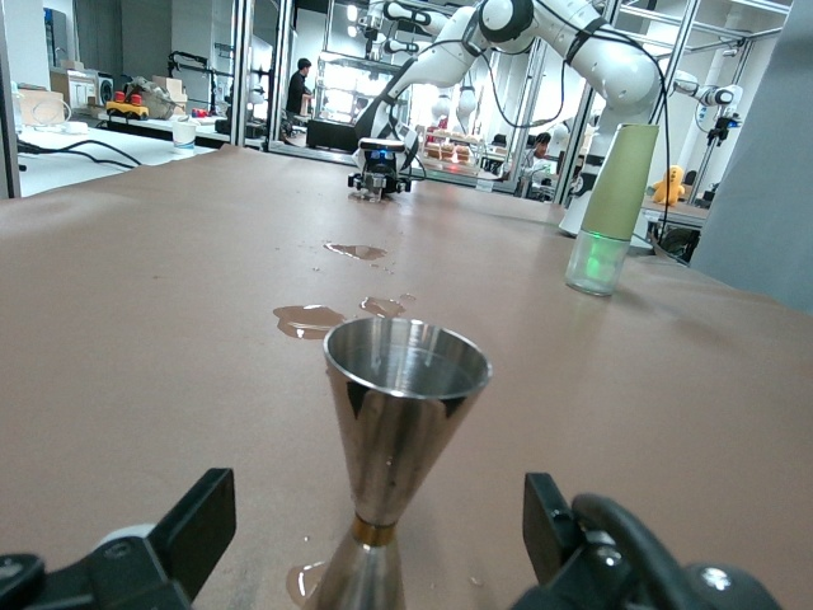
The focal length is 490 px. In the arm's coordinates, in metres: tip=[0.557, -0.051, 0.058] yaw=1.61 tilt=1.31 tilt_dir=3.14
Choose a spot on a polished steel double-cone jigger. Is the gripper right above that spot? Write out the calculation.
Polished steel double-cone jigger: at (398, 446)
Going straight down, the gripper lands at: (379, 496)
Gap right in the image ≈ 0.002 m
Gap up in the image ≈ -0.024 m (measured in the arm's xy plane; from this camera angle, the point appears above the landing spot)
Image right, in the arm's axes = (cos(yaw), sin(yaw)) = (cos(1.61), sin(1.61)) = (-0.039, 0.999)
Image up, in the arm's axes = (-sin(yaw), cos(yaw)) = (-0.999, -0.039)
Move = gap right × image right + gap up × image up = 0.002 × (-0.039, 0.999) + (-0.024) × (-0.999, -0.039) = (0.024, 0.003) m
New position = tip + move = (0.557, -0.051) + (0.024, 0.003) = (0.581, -0.048) m
Distance to move = √(0.024² + 0.003²) = 0.024 m
Lined up (within 0.02 m)? 0.024 ≥ 0.02, so no
